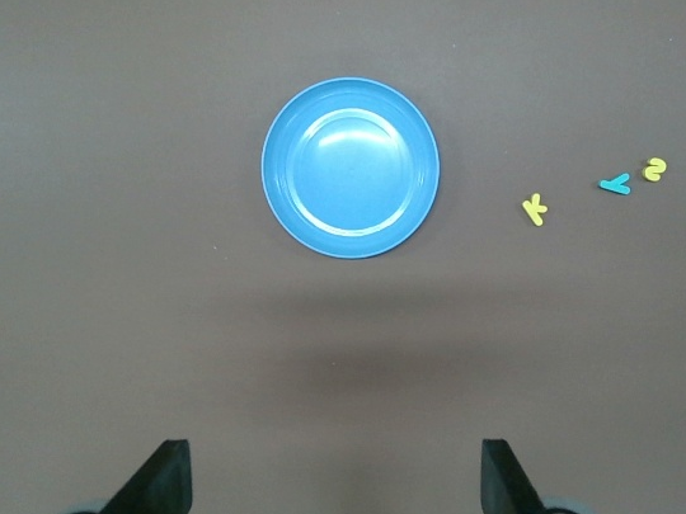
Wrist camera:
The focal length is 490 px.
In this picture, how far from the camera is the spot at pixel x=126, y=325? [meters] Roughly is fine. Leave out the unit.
0.63
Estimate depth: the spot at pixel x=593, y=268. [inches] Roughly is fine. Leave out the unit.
22
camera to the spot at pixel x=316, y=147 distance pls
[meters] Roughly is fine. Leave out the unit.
0.56
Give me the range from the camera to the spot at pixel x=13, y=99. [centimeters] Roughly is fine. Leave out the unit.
60
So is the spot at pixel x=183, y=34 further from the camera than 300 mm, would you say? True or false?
true
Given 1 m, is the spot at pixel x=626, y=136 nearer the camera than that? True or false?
true
